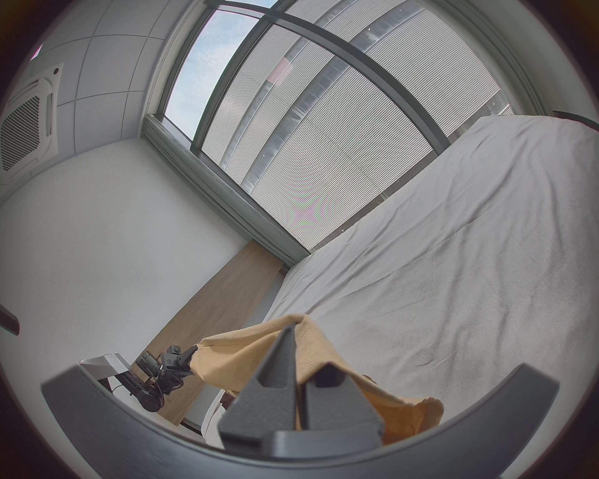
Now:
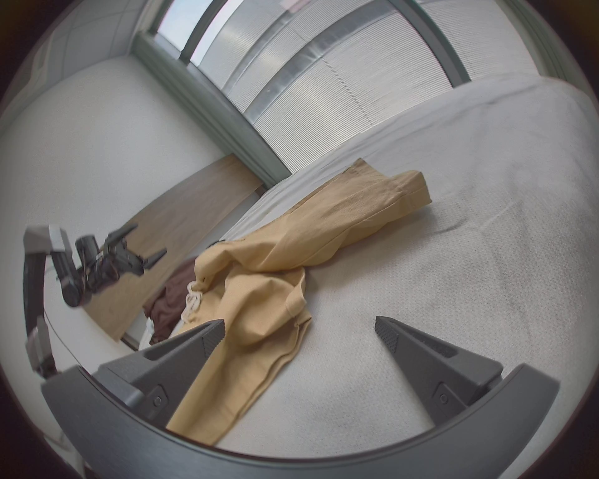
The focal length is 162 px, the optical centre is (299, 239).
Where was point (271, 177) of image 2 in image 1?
[290, 257]
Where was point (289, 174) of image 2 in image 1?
[307, 253]
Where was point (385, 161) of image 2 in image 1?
[399, 295]
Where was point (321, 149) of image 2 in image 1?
[331, 229]
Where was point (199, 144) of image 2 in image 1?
[222, 234]
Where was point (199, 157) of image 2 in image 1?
[224, 246]
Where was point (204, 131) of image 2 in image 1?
[224, 220]
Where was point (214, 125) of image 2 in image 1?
[233, 217]
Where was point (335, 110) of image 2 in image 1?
[339, 196]
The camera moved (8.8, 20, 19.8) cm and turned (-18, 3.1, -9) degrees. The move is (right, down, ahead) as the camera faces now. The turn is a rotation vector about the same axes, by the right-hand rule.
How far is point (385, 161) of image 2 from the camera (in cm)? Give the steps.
In image 1: (399, 295)
Lens distortion: too large to triangulate
Estimated depth ~ 24.4 cm
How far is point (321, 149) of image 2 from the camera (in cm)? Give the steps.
In image 1: (331, 229)
Lens distortion: too large to triangulate
Estimated depth ~ 110.6 cm
